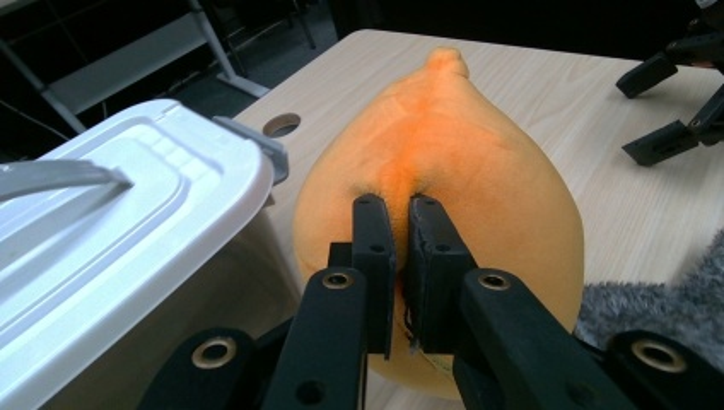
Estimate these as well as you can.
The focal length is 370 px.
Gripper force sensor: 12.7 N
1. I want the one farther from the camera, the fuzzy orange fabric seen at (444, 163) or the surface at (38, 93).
surface at (38, 93)
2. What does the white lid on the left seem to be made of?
Hard plastic
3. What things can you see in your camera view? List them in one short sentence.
I can see an orange plush object, a lidded white container, a wooden-looking table, grey fluffy material, my black gripper jaws and another black gripper.
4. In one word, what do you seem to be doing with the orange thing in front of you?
Grasping
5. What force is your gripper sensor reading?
My gripper force sensor reads 12.7 N.
